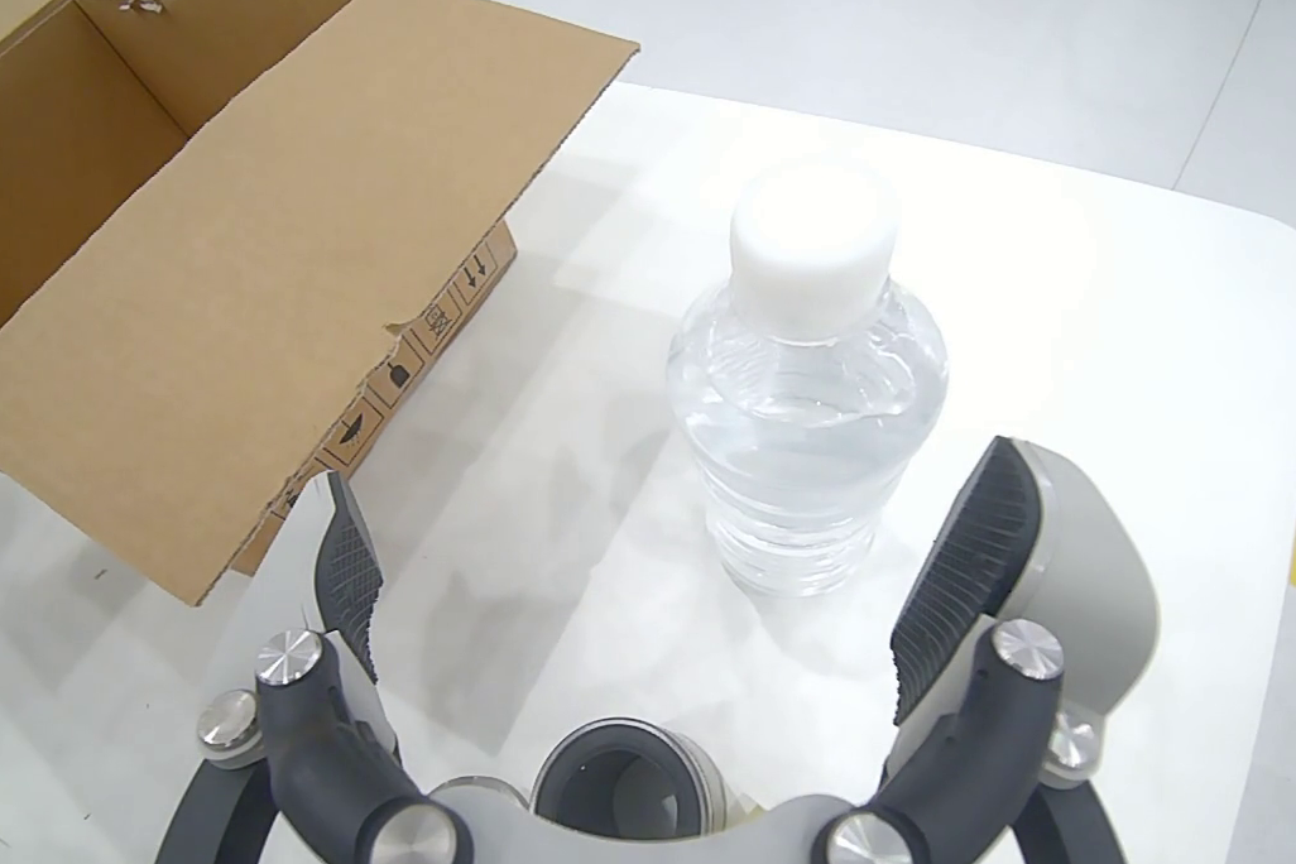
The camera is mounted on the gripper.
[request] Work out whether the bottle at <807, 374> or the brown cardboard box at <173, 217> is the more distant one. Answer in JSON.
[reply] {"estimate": "brown cardboard box"}
